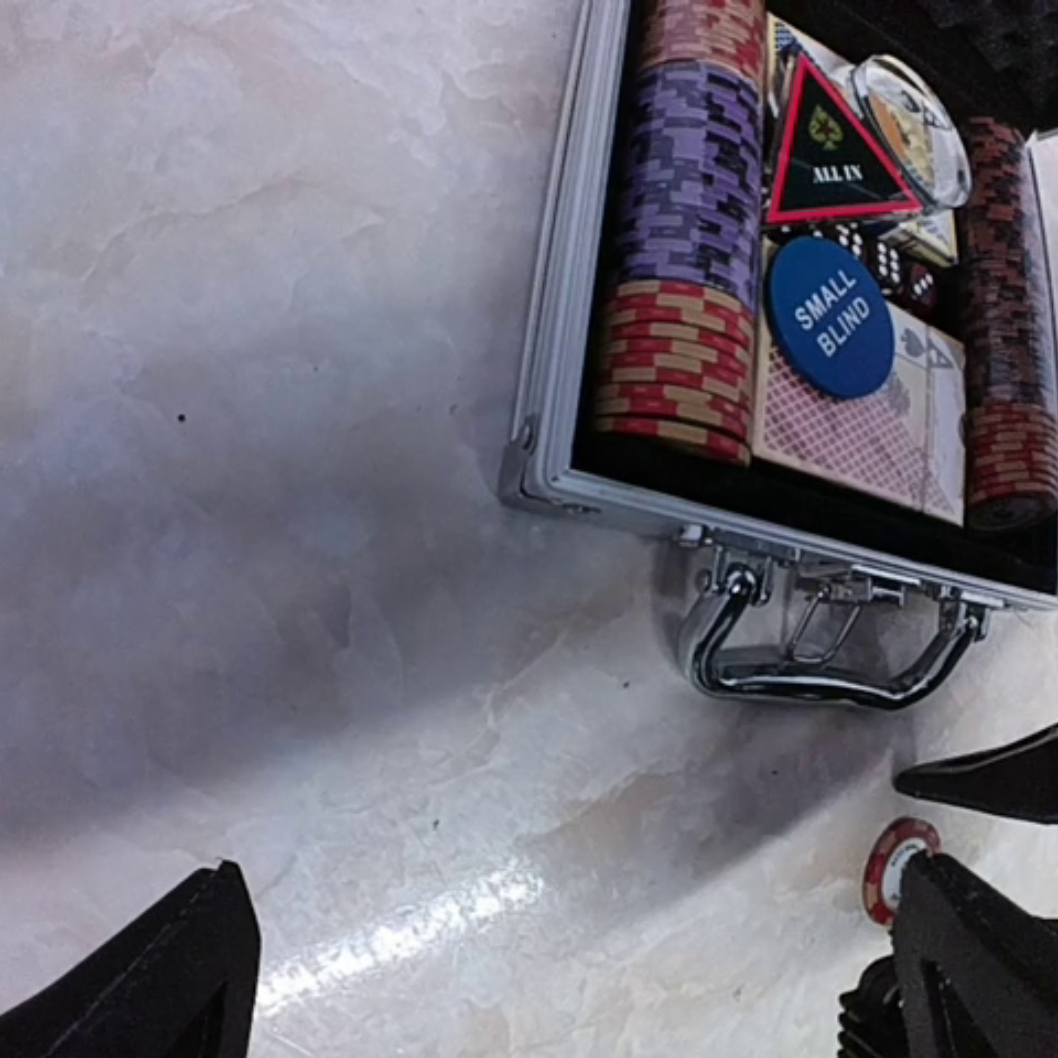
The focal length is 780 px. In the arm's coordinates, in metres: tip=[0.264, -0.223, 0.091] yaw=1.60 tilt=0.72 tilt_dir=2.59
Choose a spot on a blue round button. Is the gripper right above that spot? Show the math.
Blue round button: pixel (832, 320)
Where the gripper would land: (408, 796)
Gap right in the image ≈ 0.109 m
Gap up in the image ≈ 0.120 m
Image right, in the arm's axes = (cos(yaw), sin(yaw)) = (cos(1.60), sin(1.60)) = (-0.029, 1.000)
Image up, in the arm's axes = (-sin(yaw), cos(yaw)) = (-1.000, -0.029)
Move = gap right · image right + gap up · image up = 0.109 · (-0.029, 1.000) + 0.120 · (-1.000, -0.029) = (-0.123, 0.106) m
New position = tip + move = (0.264, -0.223) + (-0.123, 0.106) = (0.141, -0.117) m
Length of the move = √((-0.123)² + 0.106²) = 0.162 m
Lined up (within 0.02 m)? 0.162 ≥ 0.02, so no
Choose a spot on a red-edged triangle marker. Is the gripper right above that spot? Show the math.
Red-edged triangle marker: pixel (836, 175)
Where the gripper would land: (408, 796)
Gap right in the image ≈ 0.111 m
Gap up in the image ≈ 0.165 m
Image right, in the arm's axes = (cos(yaw), sin(yaw)) = (cos(1.60), sin(1.60)) = (-0.029, 1.000)
Image up, in the arm's axes = (-sin(yaw), cos(yaw)) = (-1.000, -0.029)
Move = gap right · image right + gap up · image up = 0.111 · (-0.029, 1.000) + 0.165 · (-1.000, -0.029) = (-0.168, 0.106) m
New position = tip + move = (0.264, -0.223) + (-0.168, 0.106) = (0.096, -0.117) m
Length of the move = √((-0.168)² + 0.106²) = 0.199 m
Lined up (within 0.02 m)? 0.199 ≥ 0.02, so no
